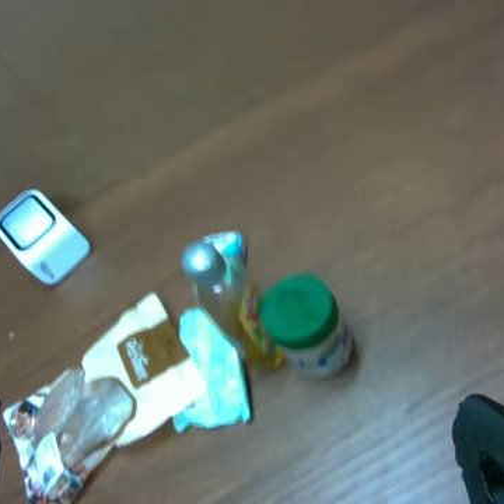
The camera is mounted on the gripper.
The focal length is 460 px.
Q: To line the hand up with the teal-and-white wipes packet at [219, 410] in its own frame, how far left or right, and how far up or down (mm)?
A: left: 20 millimetres / down: 251 millimetres
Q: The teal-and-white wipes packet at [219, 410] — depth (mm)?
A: 437 millimetres
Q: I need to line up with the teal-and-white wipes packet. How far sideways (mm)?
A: left: 20 millimetres
